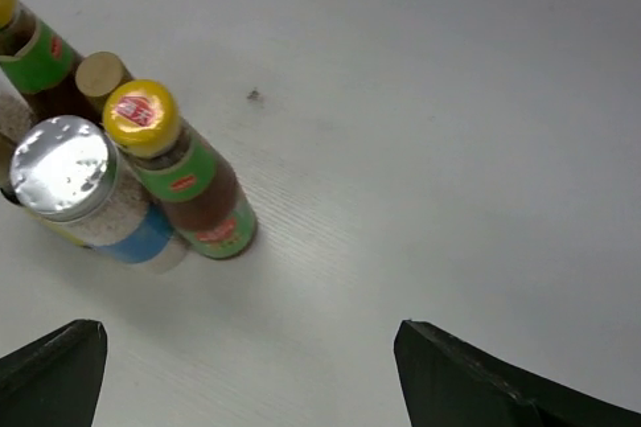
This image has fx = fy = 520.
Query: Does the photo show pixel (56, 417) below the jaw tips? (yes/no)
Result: yes
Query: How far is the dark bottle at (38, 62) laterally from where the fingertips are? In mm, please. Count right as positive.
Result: -121
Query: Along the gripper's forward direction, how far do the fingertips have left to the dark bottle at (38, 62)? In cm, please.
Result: 19.5
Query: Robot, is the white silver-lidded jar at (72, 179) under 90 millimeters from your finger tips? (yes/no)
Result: no
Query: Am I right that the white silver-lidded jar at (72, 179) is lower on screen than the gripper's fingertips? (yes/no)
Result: no
